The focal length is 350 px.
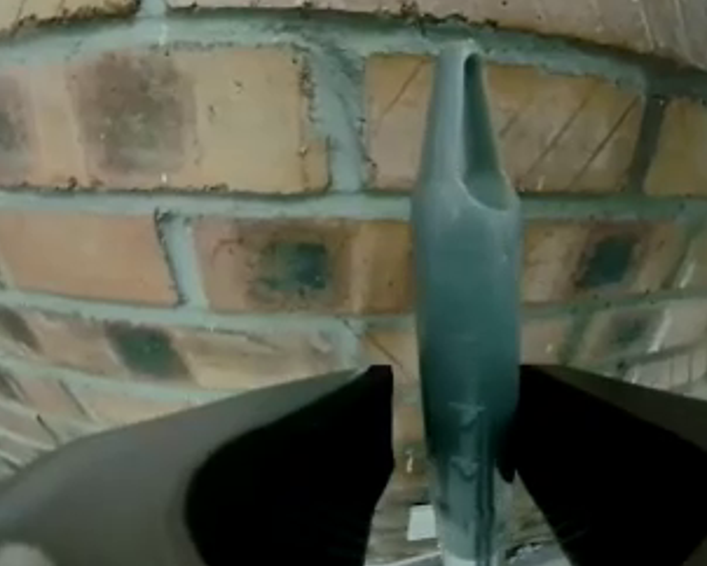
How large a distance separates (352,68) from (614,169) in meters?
0.112

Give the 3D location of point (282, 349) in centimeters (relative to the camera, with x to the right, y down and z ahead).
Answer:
(-3.5, 3.3, 18.0)

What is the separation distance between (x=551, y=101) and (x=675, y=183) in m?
0.083

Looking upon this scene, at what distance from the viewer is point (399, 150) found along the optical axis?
11.5 centimetres

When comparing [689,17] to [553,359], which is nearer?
[689,17]

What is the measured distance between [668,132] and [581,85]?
2.05 inches

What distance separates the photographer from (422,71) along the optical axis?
0.097m

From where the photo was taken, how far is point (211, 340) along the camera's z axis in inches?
7.00

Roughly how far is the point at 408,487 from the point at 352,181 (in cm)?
27.8

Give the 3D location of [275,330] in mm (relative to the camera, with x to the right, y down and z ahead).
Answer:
(-36, 23, 172)

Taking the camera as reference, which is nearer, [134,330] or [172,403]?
[134,330]

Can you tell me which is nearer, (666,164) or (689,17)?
(689,17)

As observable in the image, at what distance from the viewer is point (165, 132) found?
114 mm

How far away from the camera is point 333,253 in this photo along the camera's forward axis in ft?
0.468

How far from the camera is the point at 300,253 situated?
5.65 inches

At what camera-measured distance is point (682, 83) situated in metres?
0.086

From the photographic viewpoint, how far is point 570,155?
111mm

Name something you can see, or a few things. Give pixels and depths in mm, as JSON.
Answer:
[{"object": "broom", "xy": [464, 288], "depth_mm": 70}]
